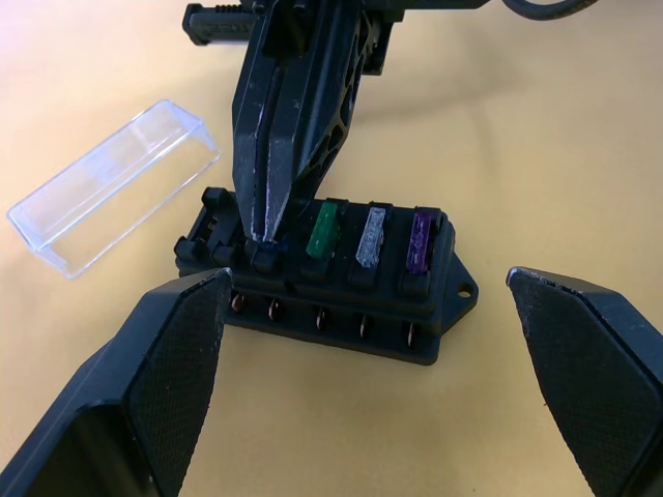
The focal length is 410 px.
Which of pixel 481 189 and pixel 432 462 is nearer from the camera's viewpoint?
pixel 432 462

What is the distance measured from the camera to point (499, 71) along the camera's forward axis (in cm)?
20.7

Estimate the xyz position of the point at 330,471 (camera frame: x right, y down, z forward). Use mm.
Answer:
(0, 69, 126)

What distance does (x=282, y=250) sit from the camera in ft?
0.46

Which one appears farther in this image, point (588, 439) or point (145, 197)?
point (145, 197)

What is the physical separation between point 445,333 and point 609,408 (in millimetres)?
78

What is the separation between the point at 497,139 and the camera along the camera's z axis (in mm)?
186

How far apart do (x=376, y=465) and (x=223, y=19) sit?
0.17m

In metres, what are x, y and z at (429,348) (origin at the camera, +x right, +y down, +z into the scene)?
(0.033, 0.033, 0.135)

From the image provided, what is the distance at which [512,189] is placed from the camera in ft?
0.56

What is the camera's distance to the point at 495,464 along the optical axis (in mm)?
116

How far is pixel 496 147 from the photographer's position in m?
0.18

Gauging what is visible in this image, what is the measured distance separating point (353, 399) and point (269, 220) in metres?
0.07

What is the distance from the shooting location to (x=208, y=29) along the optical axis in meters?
0.17

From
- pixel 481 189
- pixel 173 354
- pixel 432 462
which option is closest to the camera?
pixel 173 354

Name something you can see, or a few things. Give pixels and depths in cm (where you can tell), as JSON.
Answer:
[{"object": "grey fuse", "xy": [371, 234], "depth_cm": 13.4}, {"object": "black fuse box", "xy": [342, 295], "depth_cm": 13.4}, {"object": "purple fuse", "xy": [420, 236], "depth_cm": 13.0}, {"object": "green fuse", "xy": [324, 230], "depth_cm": 13.5}, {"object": "clear cover", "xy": [114, 188]}]

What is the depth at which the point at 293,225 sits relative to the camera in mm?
143

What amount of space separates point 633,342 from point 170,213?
7.23 inches
